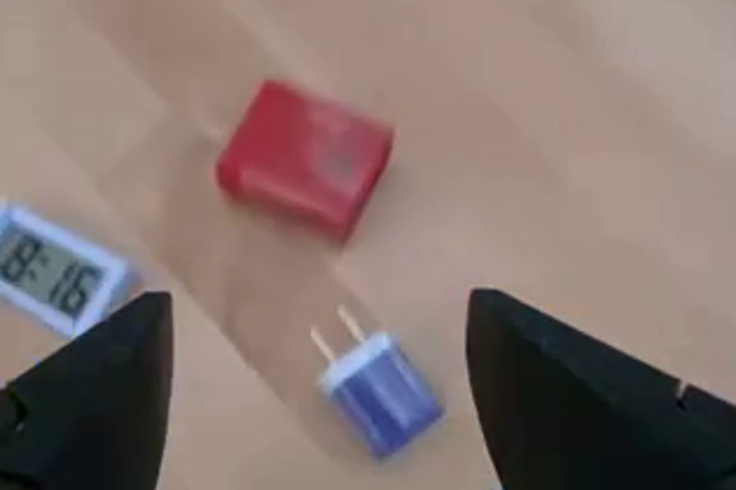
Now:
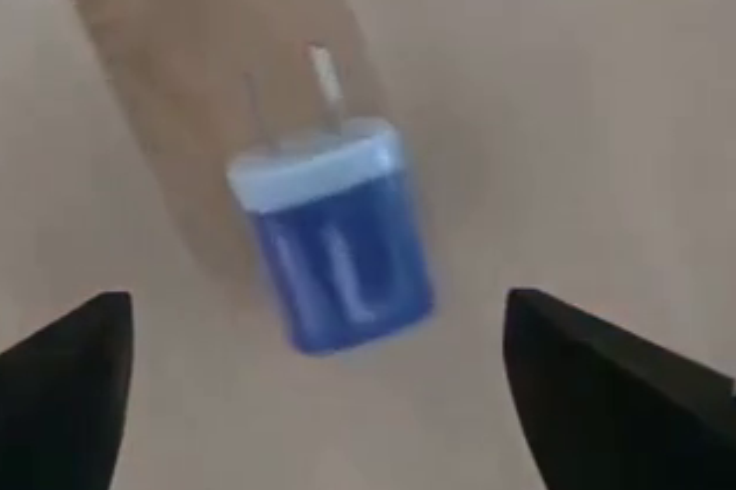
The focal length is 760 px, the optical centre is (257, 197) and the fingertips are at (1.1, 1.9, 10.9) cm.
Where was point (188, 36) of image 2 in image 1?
[280, 330]
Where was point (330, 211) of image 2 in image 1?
[369, 373]
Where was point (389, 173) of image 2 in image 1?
[393, 345]
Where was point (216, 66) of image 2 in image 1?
[297, 341]
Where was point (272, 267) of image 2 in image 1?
[349, 415]
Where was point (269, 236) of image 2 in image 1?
[344, 398]
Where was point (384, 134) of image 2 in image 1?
[380, 328]
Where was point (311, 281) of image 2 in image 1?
[371, 415]
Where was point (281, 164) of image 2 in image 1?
[339, 362]
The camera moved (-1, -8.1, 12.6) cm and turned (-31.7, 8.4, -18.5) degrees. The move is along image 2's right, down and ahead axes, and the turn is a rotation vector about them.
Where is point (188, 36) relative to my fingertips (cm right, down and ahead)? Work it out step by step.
In image 1: (280, 330)
Lens distortion: small
Without the rotation = (280, 330) rotated by (31.7, -8.4, 18.5) degrees = (191, -119)
Shift in y = -119 - 36 = -155 px
Pixels from centre = -119 - 197 = -316 px
Depth = (focal length · move down - pixels from centre · move ahead) / shift = (760 · (-8.1) - (-316) · 12.6) / (-155) = (-6156 - (-3981.6)) / (-155) = -2174.4 / (-155) = 14.0 cm
Right of the camera = (x - centre x) · depth / focal length = (188 - 257) · 14.0 / 760 = -1.3 cm
Down from the camera = (y - centre y) · depth / focal length = (36 - 197) · 14.0 / 760 = -3.0 cm
Offset = (right, down, depth) - fingertips = (-1.3, -3.0, 14.0) - (1.1, 1.9, 10.9) = (-2.4, -4.9, 3.1) cm
Between the fingers? no
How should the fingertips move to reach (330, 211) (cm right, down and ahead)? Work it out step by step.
In image 1: (369, 373)
Lens distortion: small
Without the rotation = (369, 373) rotated by (31.7, -8.4, 18.5) degrees = (264, -44)
Shift in y = -44 - 211 = -255 px
Pixels from centre = -44 - 197 = -241 px
Depth = (focal length · move down - pixels from centre · move ahead) / shift = (760 · (-8.1) - (-241) · 12.6) / (-255) = (-6156 - (-3036.6)) / (-255) = -3119.4 / (-255) = 12.2 cm
Right of the camera = (x - centre x) · depth / focal length = (330 - 257) · 12.2 / 760 = 1.2 cm
Down from the camera = (y - centre y) · depth / focal length = (211 - 197) · 12.2 / 760 = 0.2 cm
Offset = (right, down, depth) - fingertips = (1.2, 0.2, 12.2) - (1.1, 1.9, 10.9) = (0.1, -1.7, 1.3) cm
Between the fingers? no
